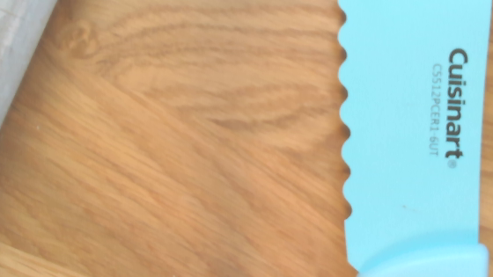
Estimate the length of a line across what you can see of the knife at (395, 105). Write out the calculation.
Real span ≈ 3.7 cm
Opposite edges: (343, 104), (481, 107)
Apparent span = √((481 − 343)² + (107 − 104)²) = 138 px
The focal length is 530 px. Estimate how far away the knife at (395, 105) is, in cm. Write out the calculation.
Depth = focal length × real span / apparent span = 530 × 3.7 / 138 = 14.2 cm
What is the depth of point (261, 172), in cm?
14.6
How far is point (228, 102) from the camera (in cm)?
14.6
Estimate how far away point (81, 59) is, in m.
0.145
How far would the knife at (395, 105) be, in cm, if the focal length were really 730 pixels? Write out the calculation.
Depth = focal length × real span / apparent span = 730 × 3.7 / 138 = 19.6 cm
